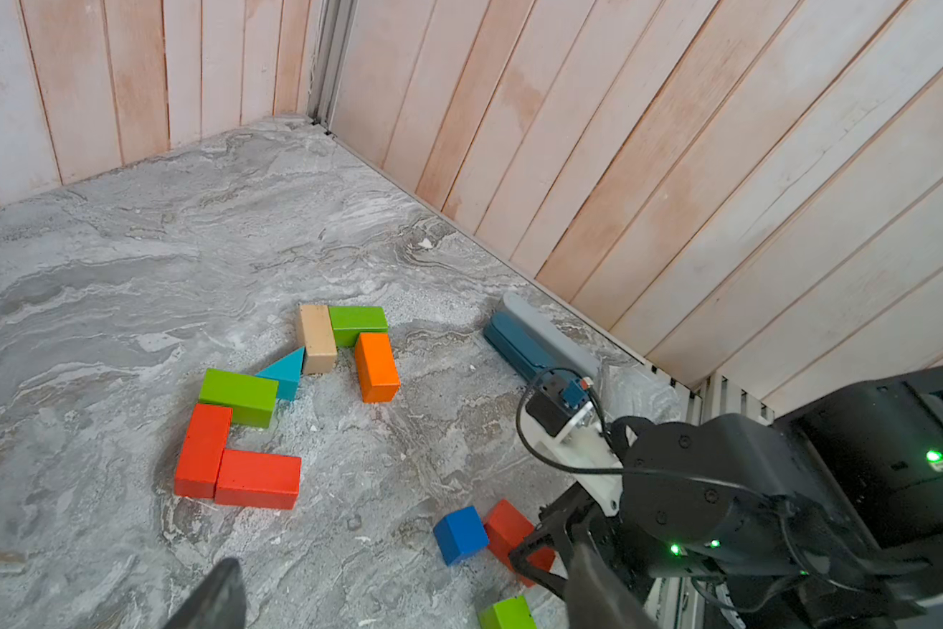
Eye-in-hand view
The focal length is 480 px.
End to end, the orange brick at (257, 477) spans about 2.4 inches.
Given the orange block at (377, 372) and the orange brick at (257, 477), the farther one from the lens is the orange block.
